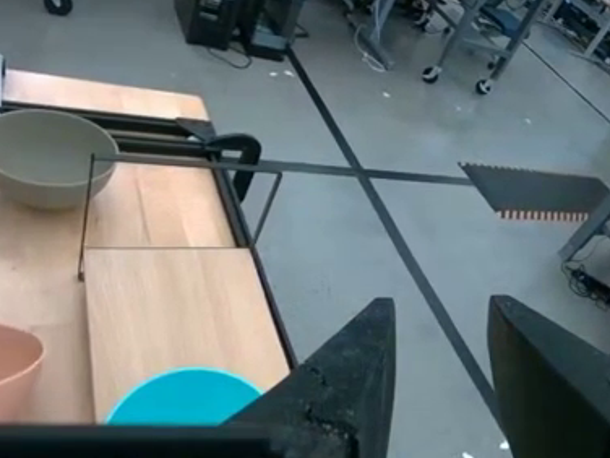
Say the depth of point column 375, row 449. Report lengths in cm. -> 7.4 centimetres
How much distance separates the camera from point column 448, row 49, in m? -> 3.841 metres
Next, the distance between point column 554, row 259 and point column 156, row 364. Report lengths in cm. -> 257.8 centimetres
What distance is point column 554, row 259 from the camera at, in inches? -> 105.0 inches
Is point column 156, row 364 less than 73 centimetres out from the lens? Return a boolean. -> true
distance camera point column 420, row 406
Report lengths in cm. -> 172.9 centimetres
